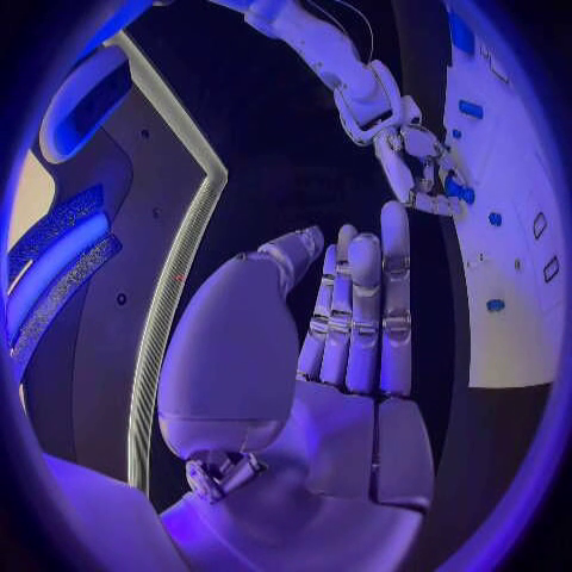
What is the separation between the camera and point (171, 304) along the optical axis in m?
1.212

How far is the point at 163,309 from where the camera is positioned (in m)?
1.162

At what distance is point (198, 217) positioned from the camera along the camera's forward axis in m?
1.477

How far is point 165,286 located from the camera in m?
1.197

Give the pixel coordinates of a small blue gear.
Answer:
(457, 188)

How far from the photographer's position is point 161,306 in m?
1.150

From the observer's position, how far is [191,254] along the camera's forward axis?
4.593ft

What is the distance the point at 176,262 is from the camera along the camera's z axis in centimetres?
130.0

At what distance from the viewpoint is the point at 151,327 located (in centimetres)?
106.5
